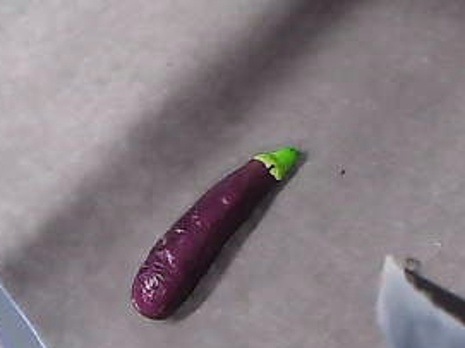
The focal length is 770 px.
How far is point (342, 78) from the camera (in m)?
0.626
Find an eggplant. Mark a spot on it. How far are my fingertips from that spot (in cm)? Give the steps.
Where the fingertips would meet: pixel (124, 283), depth ≈ 13.4 cm
Eggplant: pixel (206, 230), depth ≈ 56.0 cm
Forward = object depth − fingertip depth = 56.0 − 13.4 = 42.6 cm
Right of the fingertips ≈ 5.9 cm
Down from the fingertips ≈ 4.4 cm
Distance = √(forward² + right² + down²) = √(42.6² + 5.9² + 4.4²) = 43.2 cm
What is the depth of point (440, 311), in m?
0.113
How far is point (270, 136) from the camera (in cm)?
62.7
